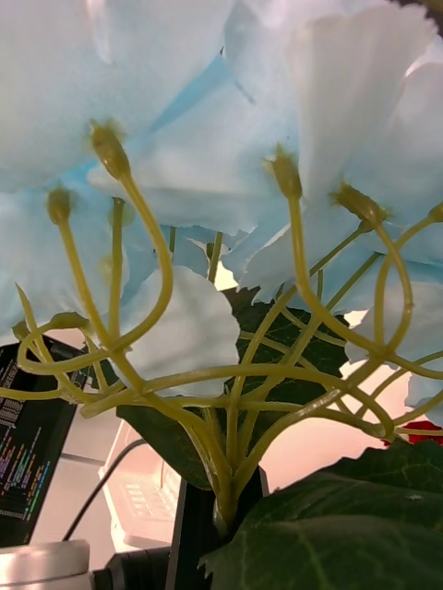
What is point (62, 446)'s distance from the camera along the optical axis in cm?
179.1

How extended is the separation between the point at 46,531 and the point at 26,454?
71.5 cm

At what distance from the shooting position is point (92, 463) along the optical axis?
206.2 centimetres

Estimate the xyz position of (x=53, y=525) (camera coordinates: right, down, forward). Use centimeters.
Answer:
(-94.8, 133.2, 207.6)

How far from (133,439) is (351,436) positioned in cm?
51.5

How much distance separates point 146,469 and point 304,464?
17.90 inches

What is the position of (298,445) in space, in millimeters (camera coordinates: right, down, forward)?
(102, 188, 453)

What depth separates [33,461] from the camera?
1693 millimetres

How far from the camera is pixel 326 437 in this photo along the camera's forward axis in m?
0.420

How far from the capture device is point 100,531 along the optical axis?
2202mm

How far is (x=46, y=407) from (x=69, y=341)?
15.93 inches

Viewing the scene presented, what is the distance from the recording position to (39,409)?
1806 mm

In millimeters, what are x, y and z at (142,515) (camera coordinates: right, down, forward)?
(-125, 371, 606)

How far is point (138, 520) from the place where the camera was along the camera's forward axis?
58.5 cm

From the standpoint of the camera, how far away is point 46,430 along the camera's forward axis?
178.0 cm

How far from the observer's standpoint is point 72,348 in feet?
6.738
